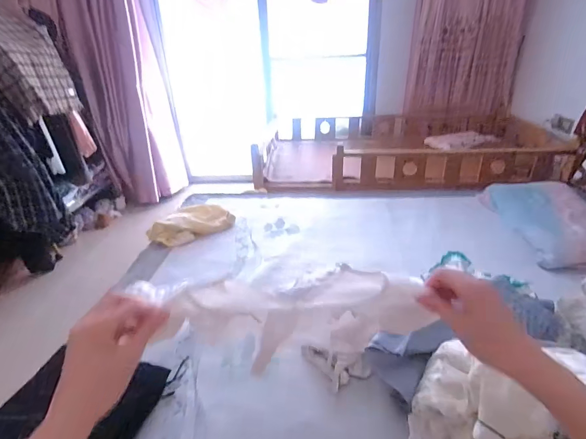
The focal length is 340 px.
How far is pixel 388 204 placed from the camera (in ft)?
5.436

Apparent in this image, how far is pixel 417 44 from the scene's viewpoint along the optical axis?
2.473 m

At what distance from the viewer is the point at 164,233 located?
144.4 centimetres

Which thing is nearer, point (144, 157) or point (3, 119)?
point (3, 119)

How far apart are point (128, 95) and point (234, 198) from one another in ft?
4.520

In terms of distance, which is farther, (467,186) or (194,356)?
(467,186)

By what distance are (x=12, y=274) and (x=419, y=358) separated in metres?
2.097

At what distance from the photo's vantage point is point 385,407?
743 mm

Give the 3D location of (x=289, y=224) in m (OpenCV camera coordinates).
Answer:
(-0.017, 0.022, 1.517)

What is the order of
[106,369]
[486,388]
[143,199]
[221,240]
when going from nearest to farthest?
1. [106,369]
2. [486,388]
3. [221,240]
4. [143,199]

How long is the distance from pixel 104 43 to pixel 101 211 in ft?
3.935

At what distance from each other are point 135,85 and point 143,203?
34.49 inches

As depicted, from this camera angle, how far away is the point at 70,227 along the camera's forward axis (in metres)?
1.989

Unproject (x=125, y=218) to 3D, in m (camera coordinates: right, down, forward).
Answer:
(-1.263, -0.006, 2.552)

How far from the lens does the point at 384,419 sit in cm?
72.1

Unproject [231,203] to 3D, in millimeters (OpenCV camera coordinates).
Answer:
(-311, -83, 1710)

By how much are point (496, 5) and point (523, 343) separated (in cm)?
268.4

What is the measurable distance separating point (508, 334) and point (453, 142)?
2478 mm

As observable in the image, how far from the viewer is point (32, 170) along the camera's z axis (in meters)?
1.716

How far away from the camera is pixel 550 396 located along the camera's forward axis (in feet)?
1.051

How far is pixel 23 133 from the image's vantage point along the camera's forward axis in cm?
175.9

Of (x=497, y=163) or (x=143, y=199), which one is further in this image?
(x=143, y=199)

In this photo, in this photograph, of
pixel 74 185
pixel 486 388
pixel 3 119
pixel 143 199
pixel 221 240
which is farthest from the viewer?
pixel 143 199
